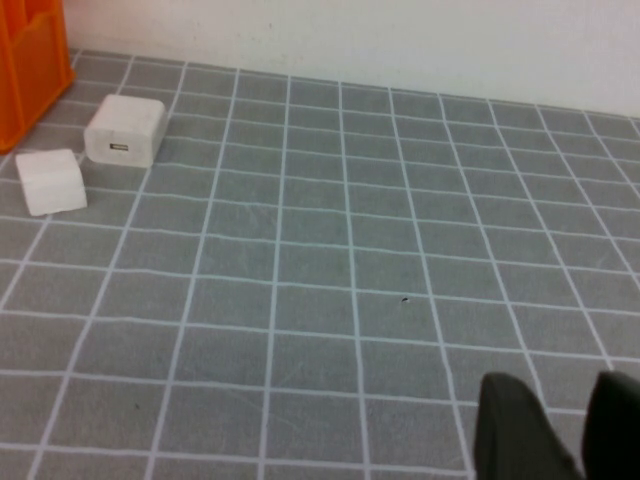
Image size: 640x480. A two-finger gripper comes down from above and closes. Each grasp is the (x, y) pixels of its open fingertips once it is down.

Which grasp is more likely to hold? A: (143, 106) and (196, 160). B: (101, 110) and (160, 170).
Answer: B

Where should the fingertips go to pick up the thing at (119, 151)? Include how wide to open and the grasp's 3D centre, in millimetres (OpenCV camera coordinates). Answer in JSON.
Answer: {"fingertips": [[82, 131], [174, 151]], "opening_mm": 68, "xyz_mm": [-136, -80, 437]}

